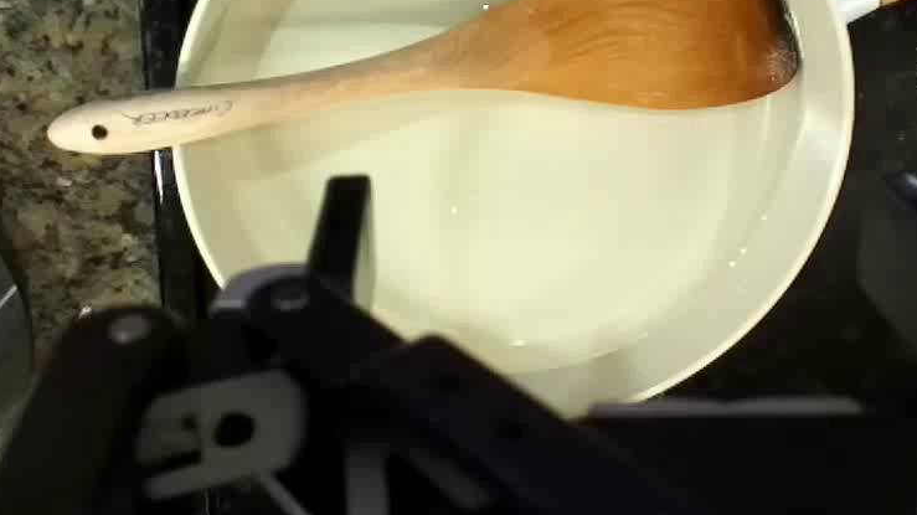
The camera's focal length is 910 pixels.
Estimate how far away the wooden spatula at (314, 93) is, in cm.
38.5
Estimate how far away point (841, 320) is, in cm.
50.7
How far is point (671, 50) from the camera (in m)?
0.407
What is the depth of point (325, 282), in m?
0.120
